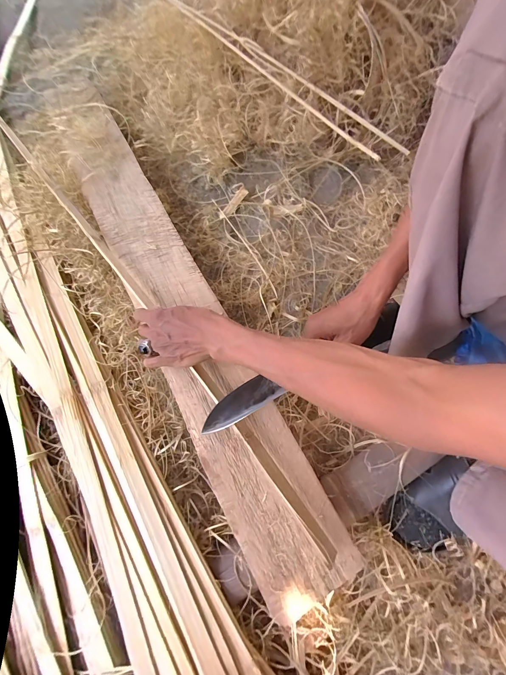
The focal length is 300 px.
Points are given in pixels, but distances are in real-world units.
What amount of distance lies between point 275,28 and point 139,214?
452 millimetres

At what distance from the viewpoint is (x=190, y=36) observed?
0.637 metres

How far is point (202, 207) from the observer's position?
0.630 meters

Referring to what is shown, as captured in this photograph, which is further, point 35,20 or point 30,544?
point 35,20

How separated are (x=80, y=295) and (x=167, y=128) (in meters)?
0.439

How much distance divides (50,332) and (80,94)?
0.562 m

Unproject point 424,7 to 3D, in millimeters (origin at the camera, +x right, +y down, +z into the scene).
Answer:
(310, -598, 536)

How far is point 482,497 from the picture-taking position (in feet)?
1.005

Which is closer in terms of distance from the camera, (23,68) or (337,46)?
(337,46)

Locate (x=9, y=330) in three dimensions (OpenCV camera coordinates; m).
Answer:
(-0.432, -0.012, 0.525)

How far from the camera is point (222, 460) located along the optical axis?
395 millimetres

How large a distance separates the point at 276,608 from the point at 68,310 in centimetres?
51.6

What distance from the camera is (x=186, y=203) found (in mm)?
649

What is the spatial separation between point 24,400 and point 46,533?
214 millimetres

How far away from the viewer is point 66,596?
1.392 feet

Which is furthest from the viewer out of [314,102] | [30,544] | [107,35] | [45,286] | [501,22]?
[107,35]

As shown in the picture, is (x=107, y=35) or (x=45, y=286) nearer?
(x=45, y=286)

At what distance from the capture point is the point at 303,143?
617mm

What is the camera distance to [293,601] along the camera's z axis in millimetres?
338

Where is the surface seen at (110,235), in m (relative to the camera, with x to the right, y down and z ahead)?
(-0.260, -0.186, 0.538)

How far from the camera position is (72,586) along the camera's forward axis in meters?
0.424

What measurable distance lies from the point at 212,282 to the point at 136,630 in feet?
1.755

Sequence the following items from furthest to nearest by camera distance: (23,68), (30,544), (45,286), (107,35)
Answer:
(23,68)
(107,35)
(45,286)
(30,544)
